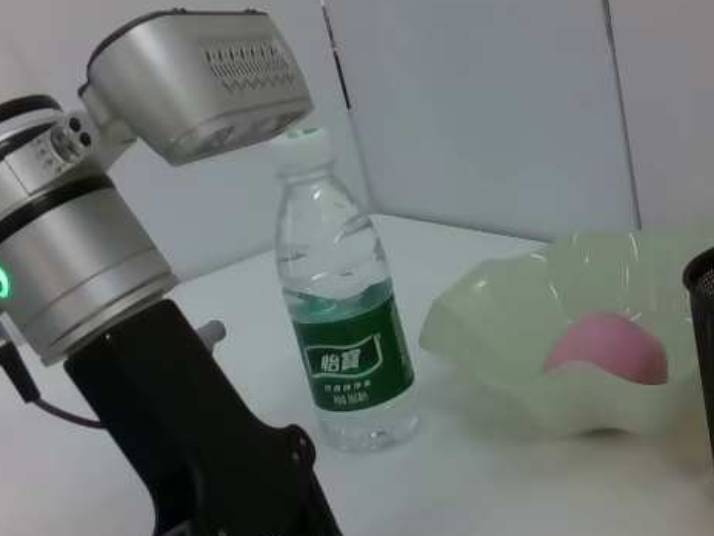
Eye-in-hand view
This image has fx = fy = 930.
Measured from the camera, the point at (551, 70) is 71 cm away.
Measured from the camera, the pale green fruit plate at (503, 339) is 57 cm away.
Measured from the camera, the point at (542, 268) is 60 cm away.
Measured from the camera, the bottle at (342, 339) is 49 cm away.
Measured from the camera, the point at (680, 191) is 64 cm away.
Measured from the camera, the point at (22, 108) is 32 cm away.
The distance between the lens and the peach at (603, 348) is 46 cm.
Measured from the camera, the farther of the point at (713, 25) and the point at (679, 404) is the point at (713, 25).
